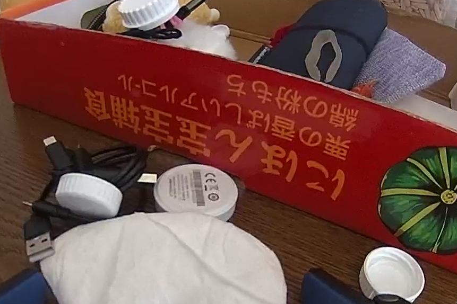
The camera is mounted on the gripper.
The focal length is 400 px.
Turn the photo upside down with a half-turn. Is the white disc then to the left or right of the open white bottle cap at (392,273)?
right
Which way would a fan aimed from the white disc at the open white bottle cap at (392,273) push the air, left or right as seen by the camera?
right
Plotting raw top-origin pixel (x, y) centers on a standard y-up chart, which point sits nearer the chart's top, the white paper tissue or the white round cap at (89,196)?
the white paper tissue
Which side edge of the image is the white paper tissue not nearer to than the white round cap at (89,196), left or right?
left
Which of the two gets the smaller horizontal pixel coordinate, the white paper tissue or the white round cap at (89,196)?
the white round cap
